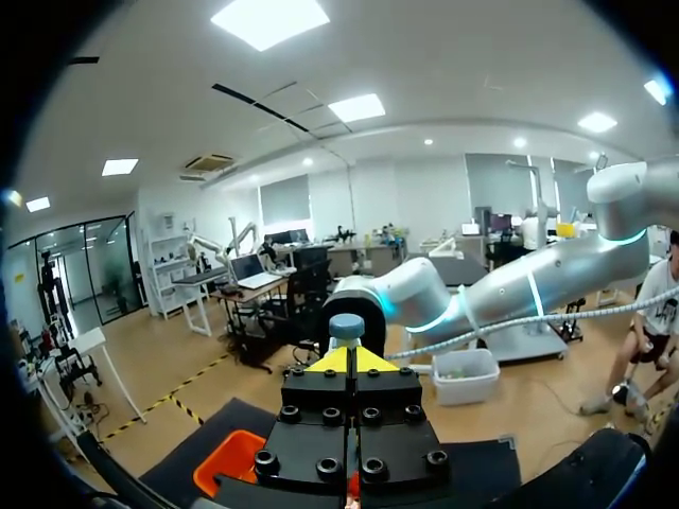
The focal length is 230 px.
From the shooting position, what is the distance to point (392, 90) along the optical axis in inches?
74.29

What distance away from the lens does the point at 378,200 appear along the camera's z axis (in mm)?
4709

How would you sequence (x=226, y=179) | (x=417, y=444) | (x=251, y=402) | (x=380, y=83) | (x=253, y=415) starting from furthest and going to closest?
(x=226, y=179), (x=380, y=83), (x=251, y=402), (x=253, y=415), (x=417, y=444)

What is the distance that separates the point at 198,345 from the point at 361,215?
4015mm

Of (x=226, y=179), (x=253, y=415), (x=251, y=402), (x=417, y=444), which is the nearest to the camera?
(x=417, y=444)

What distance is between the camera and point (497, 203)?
3.963 m

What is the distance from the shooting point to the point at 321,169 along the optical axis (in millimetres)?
4922

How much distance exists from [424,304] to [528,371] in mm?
1697

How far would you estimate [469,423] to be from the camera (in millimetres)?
952

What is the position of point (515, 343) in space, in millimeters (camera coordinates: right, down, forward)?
(1409, 664, 1456)

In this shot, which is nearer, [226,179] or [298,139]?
[298,139]

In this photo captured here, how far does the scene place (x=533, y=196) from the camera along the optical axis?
11.817 feet

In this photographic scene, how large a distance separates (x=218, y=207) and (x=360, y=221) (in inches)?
136.88

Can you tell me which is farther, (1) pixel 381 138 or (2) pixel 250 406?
(1) pixel 381 138

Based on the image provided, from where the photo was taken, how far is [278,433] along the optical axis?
6.7 centimetres

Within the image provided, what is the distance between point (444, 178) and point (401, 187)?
94.2 cm

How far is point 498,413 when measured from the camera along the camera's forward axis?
0.946 meters

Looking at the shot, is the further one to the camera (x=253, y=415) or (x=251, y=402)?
(x=251, y=402)

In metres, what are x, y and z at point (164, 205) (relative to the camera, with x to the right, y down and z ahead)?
(-3.761, -1.225, 3.318)

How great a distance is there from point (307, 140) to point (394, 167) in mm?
2048

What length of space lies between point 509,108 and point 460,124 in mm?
825

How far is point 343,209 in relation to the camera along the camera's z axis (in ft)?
16.724

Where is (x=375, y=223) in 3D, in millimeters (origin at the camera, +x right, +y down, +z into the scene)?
(552, -915, 4833)
